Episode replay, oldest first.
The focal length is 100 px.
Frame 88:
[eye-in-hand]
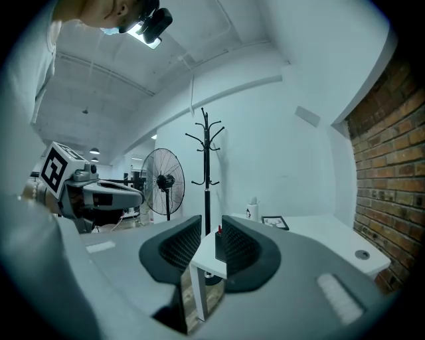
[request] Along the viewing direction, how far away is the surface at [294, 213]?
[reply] 63.0 cm
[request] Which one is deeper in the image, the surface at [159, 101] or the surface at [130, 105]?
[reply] the surface at [130, 105]
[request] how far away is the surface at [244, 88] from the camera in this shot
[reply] 98.2 cm
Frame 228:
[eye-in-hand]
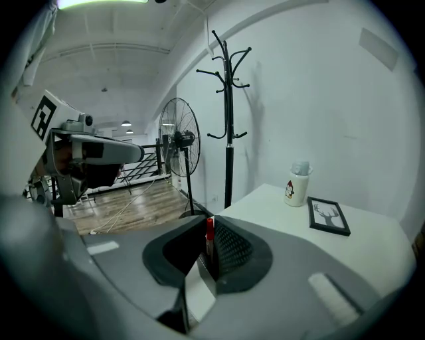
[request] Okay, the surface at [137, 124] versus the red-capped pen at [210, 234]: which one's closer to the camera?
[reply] the red-capped pen at [210, 234]
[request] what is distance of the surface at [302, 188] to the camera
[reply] 28.9 cm
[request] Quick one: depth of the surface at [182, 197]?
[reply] 183.3 cm
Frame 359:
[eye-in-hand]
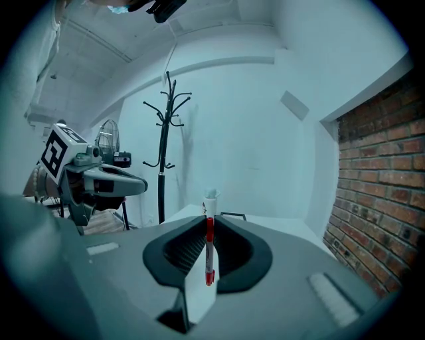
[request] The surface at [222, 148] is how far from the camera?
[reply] 75.2 cm
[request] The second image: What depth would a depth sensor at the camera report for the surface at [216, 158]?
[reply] 100.4 cm
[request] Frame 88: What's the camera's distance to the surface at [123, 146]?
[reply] 332.5 cm
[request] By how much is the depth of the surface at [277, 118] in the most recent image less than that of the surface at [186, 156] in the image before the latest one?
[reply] 38.3 cm
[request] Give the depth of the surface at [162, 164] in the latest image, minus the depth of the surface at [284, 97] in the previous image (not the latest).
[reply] 22.7 cm
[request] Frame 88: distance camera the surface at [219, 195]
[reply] 101.9 cm
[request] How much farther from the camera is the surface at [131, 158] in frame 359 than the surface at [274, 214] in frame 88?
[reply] 35.9 cm
